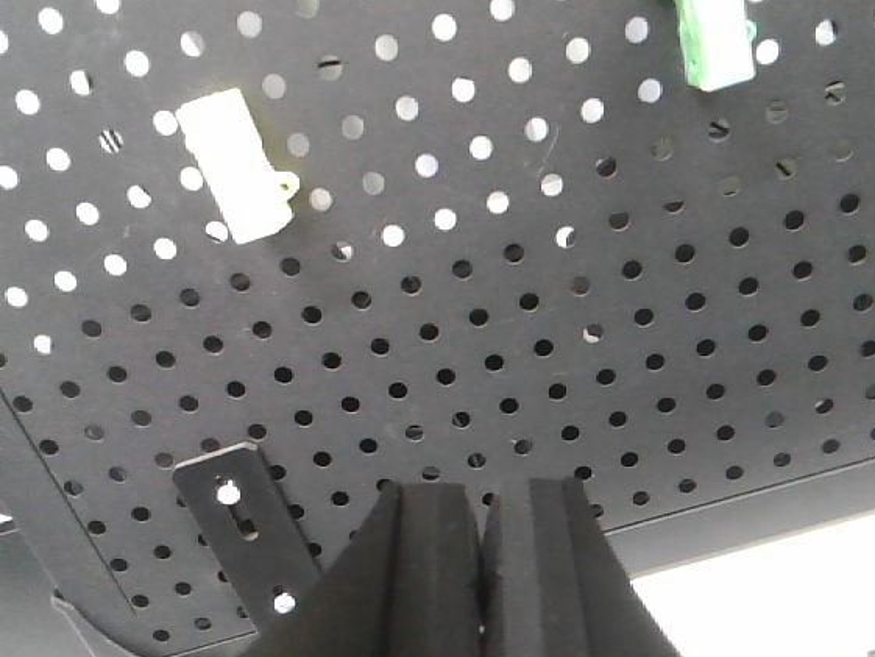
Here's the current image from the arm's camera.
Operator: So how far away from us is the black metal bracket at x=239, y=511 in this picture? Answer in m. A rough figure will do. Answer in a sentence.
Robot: It's 0.25 m away.
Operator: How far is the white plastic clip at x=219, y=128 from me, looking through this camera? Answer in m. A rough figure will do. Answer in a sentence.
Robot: It's 0.19 m away.
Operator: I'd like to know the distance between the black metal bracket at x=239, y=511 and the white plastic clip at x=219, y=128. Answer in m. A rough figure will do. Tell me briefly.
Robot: Close to 0.12 m.
